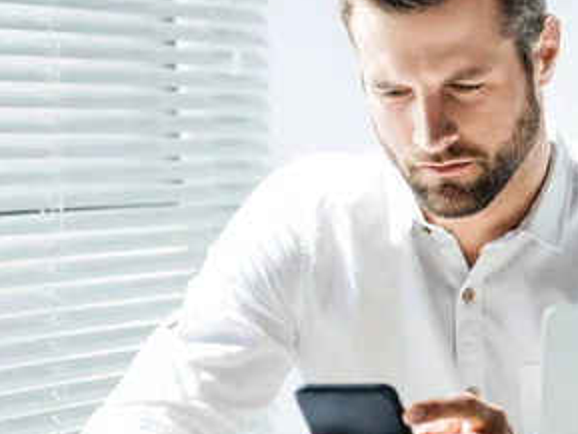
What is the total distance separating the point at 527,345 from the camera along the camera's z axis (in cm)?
233

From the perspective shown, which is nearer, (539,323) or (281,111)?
(539,323)

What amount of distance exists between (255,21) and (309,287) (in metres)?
1.31

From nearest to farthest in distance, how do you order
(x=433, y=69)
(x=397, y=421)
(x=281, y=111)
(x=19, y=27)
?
(x=397, y=421)
(x=433, y=69)
(x=19, y=27)
(x=281, y=111)

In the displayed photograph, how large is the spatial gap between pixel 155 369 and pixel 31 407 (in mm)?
763

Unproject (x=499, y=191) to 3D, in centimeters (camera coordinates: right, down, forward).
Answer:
(29, -4, 226)

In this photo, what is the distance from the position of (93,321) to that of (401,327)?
0.87 metres

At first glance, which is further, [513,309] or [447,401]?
[513,309]

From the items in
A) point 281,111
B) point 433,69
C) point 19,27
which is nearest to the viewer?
point 433,69

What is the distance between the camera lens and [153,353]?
223 cm

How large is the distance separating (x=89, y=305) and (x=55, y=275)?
15 cm

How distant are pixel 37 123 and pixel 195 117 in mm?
540

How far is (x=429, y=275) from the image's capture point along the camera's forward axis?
237cm

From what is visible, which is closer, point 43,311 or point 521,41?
point 521,41

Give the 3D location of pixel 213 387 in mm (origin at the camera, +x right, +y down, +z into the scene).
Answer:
(-103, 231, 2260)

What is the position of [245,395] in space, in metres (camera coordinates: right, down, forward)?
(-0.06, 0.25, 2.31)

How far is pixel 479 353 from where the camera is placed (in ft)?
7.67

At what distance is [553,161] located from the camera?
7.82ft

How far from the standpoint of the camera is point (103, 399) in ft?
10.1

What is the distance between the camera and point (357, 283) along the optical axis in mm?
2390

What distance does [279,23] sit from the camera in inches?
146

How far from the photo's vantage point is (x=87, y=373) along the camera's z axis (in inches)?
121

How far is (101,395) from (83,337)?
12 centimetres
